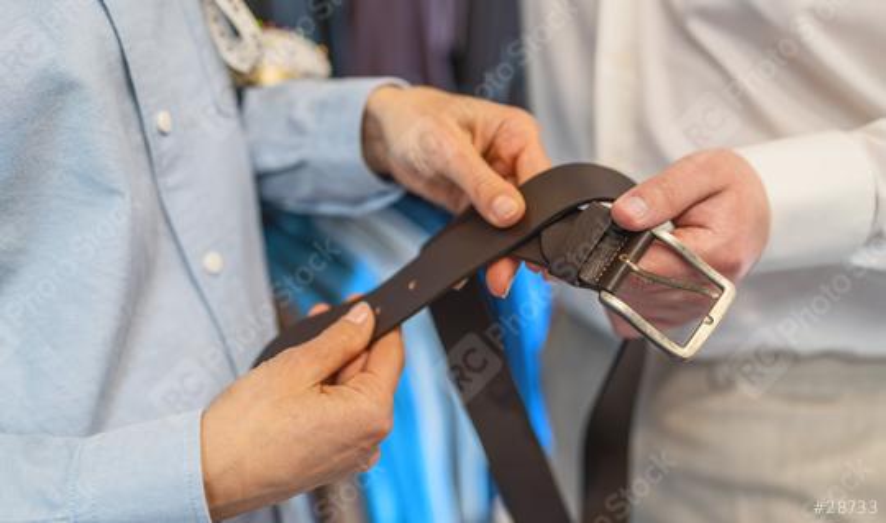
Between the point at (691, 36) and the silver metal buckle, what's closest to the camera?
silver metal buckle

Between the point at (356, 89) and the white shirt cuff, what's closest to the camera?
white shirt cuff

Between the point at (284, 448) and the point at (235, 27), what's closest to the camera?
point at (284, 448)

